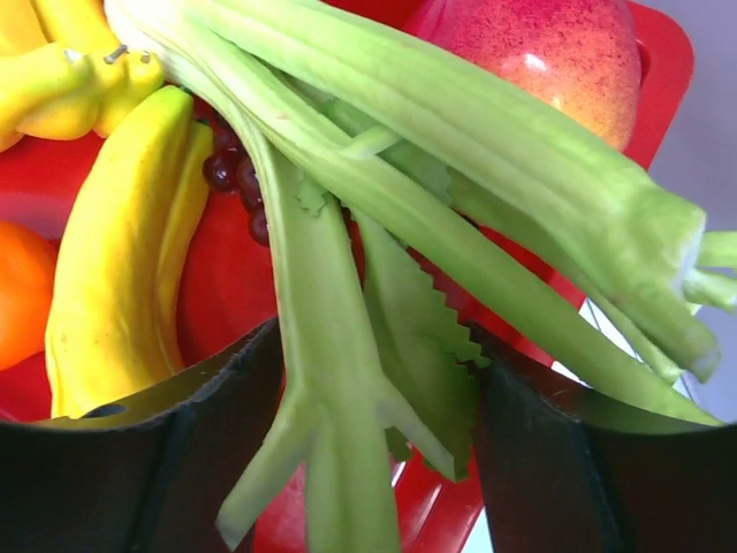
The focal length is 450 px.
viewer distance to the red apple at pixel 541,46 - 9.6 cm
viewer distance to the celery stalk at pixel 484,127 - 8.6 cm
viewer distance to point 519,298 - 9.5 cm
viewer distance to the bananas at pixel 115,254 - 17.3 cm
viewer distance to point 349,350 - 10.0 cm
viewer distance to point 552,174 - 8.3 cm
